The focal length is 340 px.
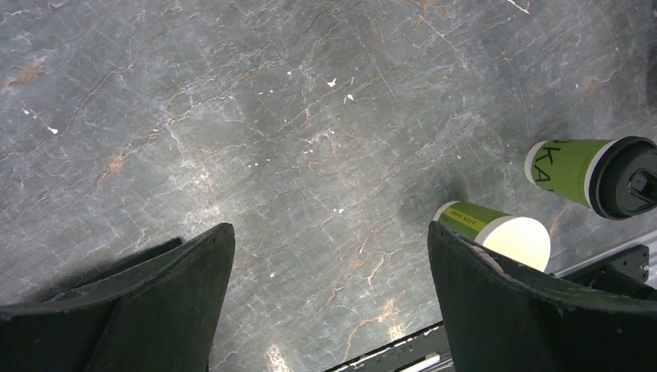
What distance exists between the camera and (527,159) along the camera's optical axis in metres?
0.44

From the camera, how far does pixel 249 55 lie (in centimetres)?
33.2

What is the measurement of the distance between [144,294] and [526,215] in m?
0.50

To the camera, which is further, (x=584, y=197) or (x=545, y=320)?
(x=584, y=197)

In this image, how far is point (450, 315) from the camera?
11.9cm

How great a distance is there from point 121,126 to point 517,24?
1.478 feet

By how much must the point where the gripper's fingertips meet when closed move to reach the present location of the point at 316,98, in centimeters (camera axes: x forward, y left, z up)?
(20.9, 1.7, 11.4)

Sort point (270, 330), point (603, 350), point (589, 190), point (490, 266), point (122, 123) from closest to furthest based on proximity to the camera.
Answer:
point (603, 350), point (490, 266), point (122, 123), point (589, 190), point (270, 330)

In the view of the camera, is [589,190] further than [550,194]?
No

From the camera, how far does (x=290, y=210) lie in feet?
1.25

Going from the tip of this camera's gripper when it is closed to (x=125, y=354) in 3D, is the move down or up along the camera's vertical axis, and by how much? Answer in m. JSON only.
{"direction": "down", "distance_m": 0.017}

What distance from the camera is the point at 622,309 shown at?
0.164 feet

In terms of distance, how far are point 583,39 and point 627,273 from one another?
1.246 feet

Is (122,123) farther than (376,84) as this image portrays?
No

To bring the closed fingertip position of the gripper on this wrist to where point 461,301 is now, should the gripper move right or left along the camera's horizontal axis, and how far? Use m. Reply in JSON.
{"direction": "right", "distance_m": 0.044}

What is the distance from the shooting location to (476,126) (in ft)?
1.36

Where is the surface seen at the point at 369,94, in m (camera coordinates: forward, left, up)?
(0.371, -0.039, 0.103)

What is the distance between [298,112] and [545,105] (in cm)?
32.4

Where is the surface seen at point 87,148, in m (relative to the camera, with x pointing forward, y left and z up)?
(0.316, 0.235, 0.037)

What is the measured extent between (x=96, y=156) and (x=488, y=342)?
1.185 ft

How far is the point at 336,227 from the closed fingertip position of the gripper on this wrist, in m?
0.25

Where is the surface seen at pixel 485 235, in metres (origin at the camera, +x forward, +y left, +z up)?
(0.323, -0.147, -0.047)

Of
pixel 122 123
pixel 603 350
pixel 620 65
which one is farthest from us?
pixel 620 65

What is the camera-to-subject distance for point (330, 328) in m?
0.43

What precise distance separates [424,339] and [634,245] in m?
0.38

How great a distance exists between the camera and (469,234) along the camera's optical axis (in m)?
0.34

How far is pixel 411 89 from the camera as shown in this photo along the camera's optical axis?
0.38m
